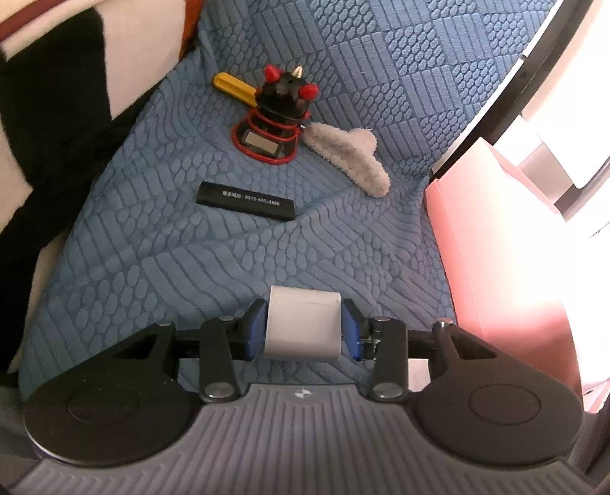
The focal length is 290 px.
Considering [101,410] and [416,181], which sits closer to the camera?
[101,410]

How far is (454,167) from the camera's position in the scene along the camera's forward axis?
314 mm

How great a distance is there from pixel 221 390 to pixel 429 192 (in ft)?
1.137

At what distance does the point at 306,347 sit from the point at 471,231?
9.38 inches

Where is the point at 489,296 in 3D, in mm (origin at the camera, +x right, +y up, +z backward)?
(173, -52, -228)

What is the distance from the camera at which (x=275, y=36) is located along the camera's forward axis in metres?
0.249

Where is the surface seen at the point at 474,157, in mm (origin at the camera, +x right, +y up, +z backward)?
(197, 100, -287)

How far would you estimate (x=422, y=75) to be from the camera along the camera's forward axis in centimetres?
27.6

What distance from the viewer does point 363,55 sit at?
265 mm

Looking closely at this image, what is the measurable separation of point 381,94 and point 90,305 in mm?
342

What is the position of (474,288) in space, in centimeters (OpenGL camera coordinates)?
(16.5, -4.7, -24.7)

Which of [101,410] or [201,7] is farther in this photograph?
[201,7]

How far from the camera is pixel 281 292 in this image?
13.2 cm

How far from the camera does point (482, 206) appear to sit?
265 millimetres

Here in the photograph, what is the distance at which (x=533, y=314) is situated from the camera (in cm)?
18.0

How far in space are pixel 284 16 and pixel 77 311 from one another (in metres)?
0.313

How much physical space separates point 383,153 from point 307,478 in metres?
0.362

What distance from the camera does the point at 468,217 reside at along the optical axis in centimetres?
28.0

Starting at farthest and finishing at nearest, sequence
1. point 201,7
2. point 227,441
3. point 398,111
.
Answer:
point 398,111
point 201,7
point 227,441

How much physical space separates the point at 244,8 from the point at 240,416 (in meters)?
0.332

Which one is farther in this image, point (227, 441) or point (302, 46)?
point (302, 46)

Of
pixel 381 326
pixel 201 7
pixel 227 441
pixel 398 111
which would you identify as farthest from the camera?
pixel 398 111

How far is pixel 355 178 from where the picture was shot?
296mm
